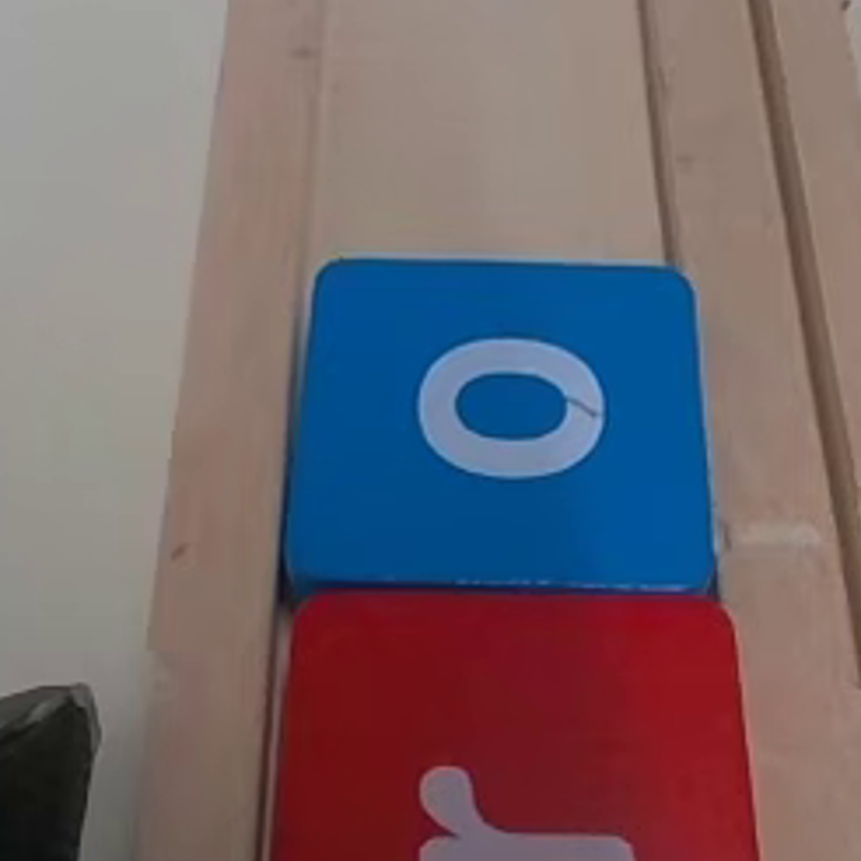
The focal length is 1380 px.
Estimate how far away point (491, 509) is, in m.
0.092
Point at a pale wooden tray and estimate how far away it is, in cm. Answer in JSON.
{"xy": [537, 15], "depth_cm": 13.0}
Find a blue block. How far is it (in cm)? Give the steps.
Pixel: (498, 411)
Opposite edges: (298, 427), (700, 423)
Apparent size = sqrt((700 - 298)^2 + (427 - 423)^2) = 402 px
Physical size: about 2.8 cm
Depth = focal length * physical size / apparent size = 1380 * 2.8 / 402 = 9.6 cm
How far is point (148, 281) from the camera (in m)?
0.117
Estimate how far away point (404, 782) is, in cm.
8.3
